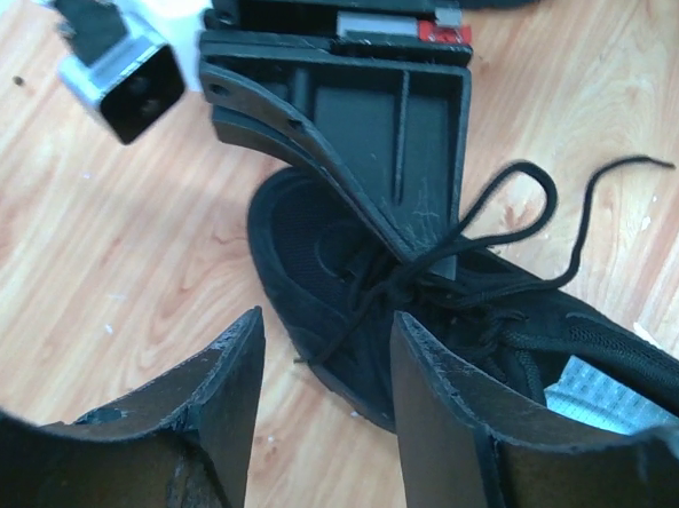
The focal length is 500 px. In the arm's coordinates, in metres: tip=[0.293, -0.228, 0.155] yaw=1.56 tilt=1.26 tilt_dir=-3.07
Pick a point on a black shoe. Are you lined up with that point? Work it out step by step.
Black shoe: pixel (499, 315)
Where the gripper would land if it went straight down: (377, 365)
Gap right in the image: about 0.053 m
Gap up in the image: about 0.009 m
Image right, in the arm's axes = (cos(yaw), sin(yaw)) = (cos(1.56), sin(1.56)) = (0.011, 1.000)
Image up, in the arm's axes = (-sin(yaw), cos(yaw)) = (-1.000, 0.011)
Move = gap right * image right + gap up * image up = 0.053 * (0.011, 1.000) + 0.009 * (-1.000, 0.011) = (-0.008, 0.053) m
Goal = tip + move = (0.293, -0.228) + (-0.008, 0.053) = (0.285, -0.175) m
Length of the move = sqrt((-0.008)^2 + 0.053^2) = 0.054 m
Lined up (within 0.02 m)? 0.054 >= 0.02, so no
